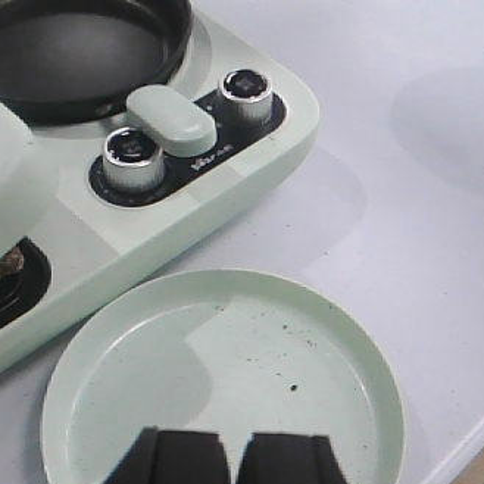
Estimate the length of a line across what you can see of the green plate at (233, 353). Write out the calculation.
Actual span ~ 18.2 cm
Opposite edges: (47, 390), (398, 398)
Apparent span = sqrt((398 - 47)**2 + (398 - 390)**2) = 351 px
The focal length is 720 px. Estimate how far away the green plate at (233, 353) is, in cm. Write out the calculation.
Depth = focal length * actual span / apparent span = 720 * 18.2 / 351 = 37.3 cm
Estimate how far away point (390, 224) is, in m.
0.472
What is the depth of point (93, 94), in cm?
42.1
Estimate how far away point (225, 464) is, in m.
0.105
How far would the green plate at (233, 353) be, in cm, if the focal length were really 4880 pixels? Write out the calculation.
Depth = focal length * actual span / apparent span = 4880 * 18.2 / 351 = 253.0 cm
